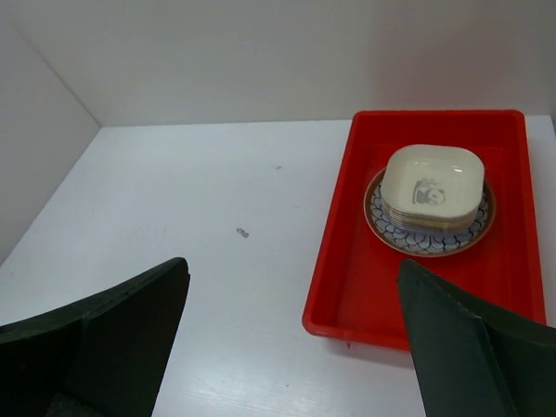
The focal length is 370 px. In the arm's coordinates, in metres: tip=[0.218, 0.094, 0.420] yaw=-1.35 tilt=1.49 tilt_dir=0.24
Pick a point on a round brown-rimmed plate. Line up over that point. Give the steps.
Round brown-rimmed plate: at (413, 243)
Where the gripper would land: (375, 413)
Error right in the picture ≈ 0.084 m
Error up in the picture ≈ 0.227 m
Picture right, in the arm's axes = (cos(yaw), sin(yaw)) = (cos(-1.35), sin(-1.35)) = (0.219, -0.976)
Picture up, in the arm's axes = (-sin(yaw), cos(yaw)) = (0.976, 0.219)
Move = error right × picture right + error up × picture up = 0.084 × (0.219, -0.976) + 0.227 × (0.976, 0.219) = (0.240, -0.032) m
New position = tip + move = (0.218, 0.094) + (0.240, -0.032) = (0.458, 0.062) m
Length of the move = √(0.240² + (-0.032)²) = 0.242 m
Already lined up (within 0.02 m)? 0.242 ≥ 0.02, so no
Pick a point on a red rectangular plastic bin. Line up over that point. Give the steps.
Red rectangular plastic bin: at (354, 304)
Where the gripper would land: (375, 413)
Error right in the picture ≈ -0.016 m
Error up in the picture ≈ 0.150 m
Picture right, in the arm's axes = (cos(yaw), sin(yaw)) = (cos(-1.35), sin(-1.35)) = (0.219, -0.976)
Picture up, in the arm's axes = (-sin(yaw), cos(yaw)) = (0.976, 0.219)
Move = error right × picture right + error up × picture up = -0.016 × (0.219, -0.976) + 0.150 × (0.976, 0.219) = (0.143, 0.048) m
New position = tip + move = (0.218, 0.094) + (0.143, 0.048) = (0.361, 0.142) m
Length of the move = √(0.143² + 0.048²) = 0.151 m
Already lined up (within 0.02 m)? 0.151 ≥ 0.02, so no
